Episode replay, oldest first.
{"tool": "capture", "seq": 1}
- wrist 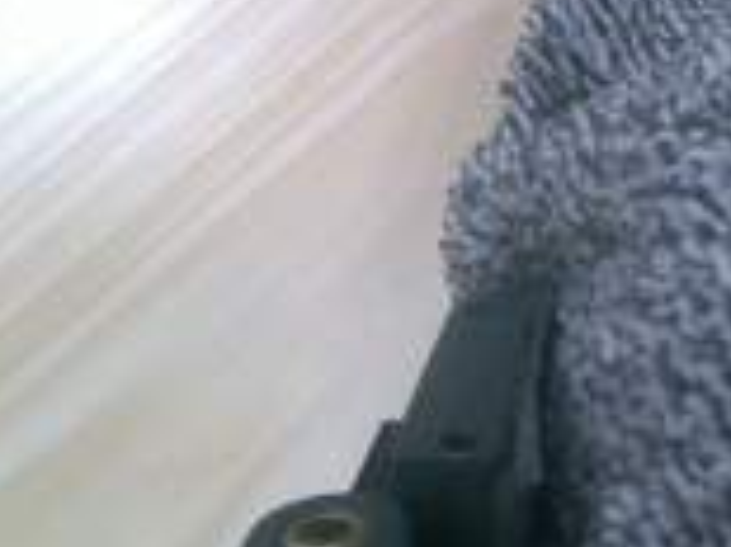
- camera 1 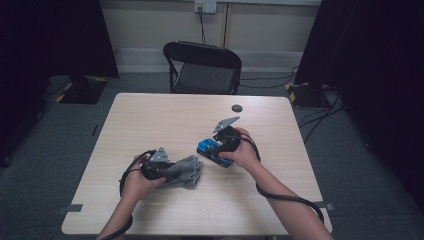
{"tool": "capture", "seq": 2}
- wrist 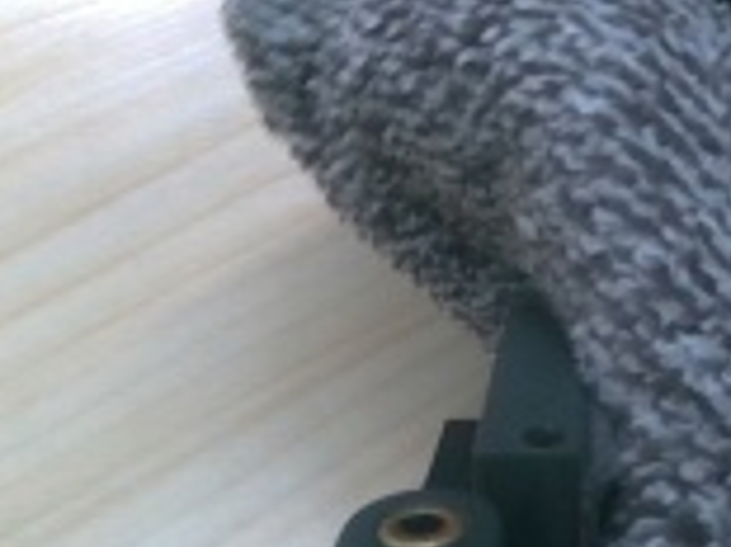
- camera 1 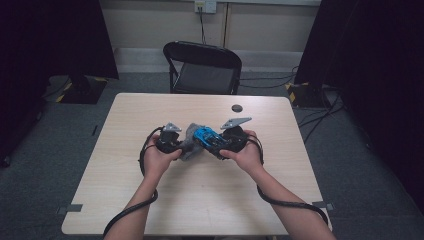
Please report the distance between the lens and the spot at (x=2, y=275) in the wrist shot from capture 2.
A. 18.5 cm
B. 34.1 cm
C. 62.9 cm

A. 18.5 cm

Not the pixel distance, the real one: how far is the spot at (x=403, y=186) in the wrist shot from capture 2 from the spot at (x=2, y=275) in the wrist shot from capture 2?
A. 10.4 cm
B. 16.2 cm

A. 10.4 cm

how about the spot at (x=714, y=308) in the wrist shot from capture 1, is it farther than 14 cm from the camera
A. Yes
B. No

B. No

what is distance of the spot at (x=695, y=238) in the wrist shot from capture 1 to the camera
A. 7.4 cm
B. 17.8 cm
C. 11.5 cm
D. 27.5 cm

A. 7.4 cm

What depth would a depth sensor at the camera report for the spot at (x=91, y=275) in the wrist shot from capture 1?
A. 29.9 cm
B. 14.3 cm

B. 14.3 cm

